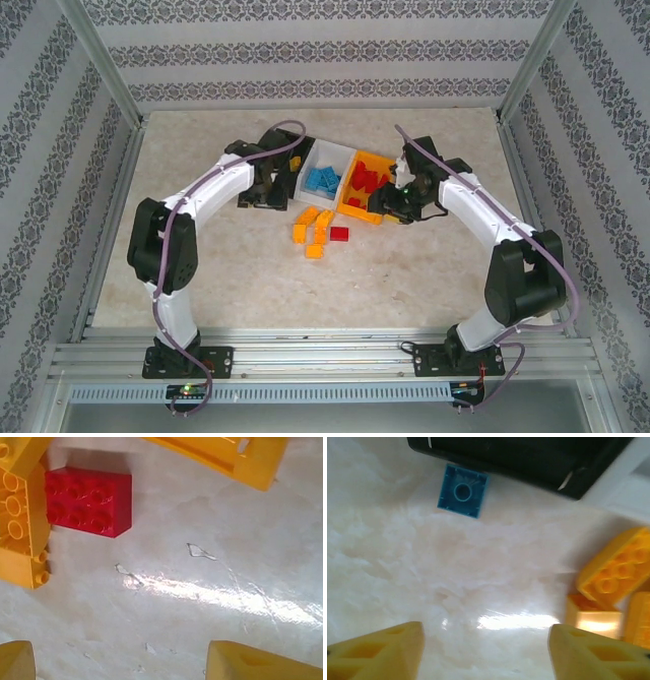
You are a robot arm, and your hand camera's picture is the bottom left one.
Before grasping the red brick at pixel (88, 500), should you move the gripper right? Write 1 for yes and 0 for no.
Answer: 0
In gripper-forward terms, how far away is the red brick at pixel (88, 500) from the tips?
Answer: It's 12.8 centimetres.
